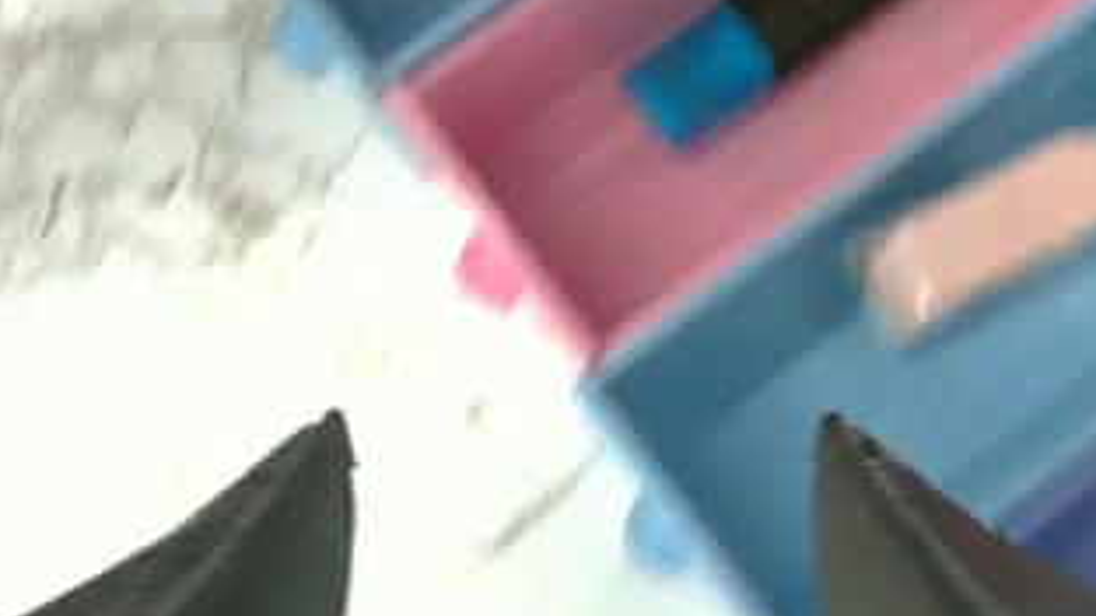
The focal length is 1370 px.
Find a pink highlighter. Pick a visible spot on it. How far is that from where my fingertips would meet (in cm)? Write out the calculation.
Where the fingertips would meet: at (581, 460), depth ≈ 14.9 cm
Pink highlighter: at (1031, 211), depth ≈ 31.5 cm
Ahead = object depth − fingertip depth = 31.5 − 14.9 = 16.6 cm
Right of the fingertips ≈ 10.1 cm
Down from the fingertips ≈ -3.4 cm
Straight-line distance = √(ahead² + right² + down²) = √(16.6² + 10.1² + (-3.4)²) = 19.7 cm
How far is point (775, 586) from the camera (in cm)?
34.2
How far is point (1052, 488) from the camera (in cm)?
27.7
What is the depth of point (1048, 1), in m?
0.362
